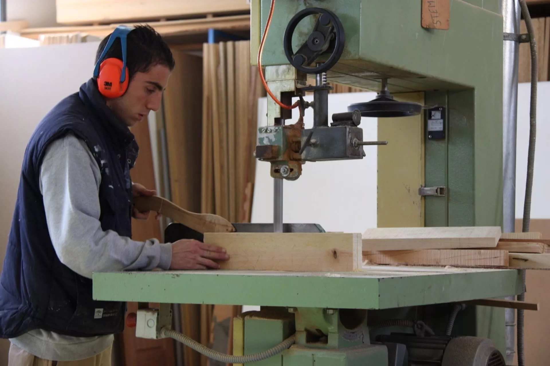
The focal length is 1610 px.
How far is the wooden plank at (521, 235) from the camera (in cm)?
458.3
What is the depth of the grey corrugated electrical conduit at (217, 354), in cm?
403.5
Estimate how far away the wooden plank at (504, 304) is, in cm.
449.7
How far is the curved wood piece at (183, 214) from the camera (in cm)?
453.9
